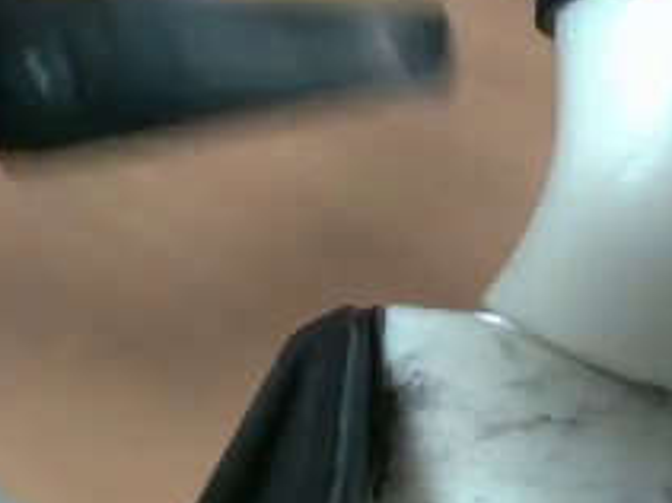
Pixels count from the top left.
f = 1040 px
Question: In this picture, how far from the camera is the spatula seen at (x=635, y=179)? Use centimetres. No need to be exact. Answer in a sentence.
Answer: Measured from the camera, the spatula seen at (x=635, y=179) is 14 centimetres away.

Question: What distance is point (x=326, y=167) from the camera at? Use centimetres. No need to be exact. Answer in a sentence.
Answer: Along the camera's viewing axis, point (x=326, y=167) is 84 centimetres out.

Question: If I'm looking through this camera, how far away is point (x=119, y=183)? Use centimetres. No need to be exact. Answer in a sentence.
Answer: Point (x=119, y=183) has a depth from the camera of 87 centimetres.

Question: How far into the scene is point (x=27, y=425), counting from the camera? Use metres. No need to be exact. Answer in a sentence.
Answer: Looking through the camera, point (x=27, y=425) is about 0.68 metres away.

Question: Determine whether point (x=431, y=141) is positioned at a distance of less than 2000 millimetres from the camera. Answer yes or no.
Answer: Yes

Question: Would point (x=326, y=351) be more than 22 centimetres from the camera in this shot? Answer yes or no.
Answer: No

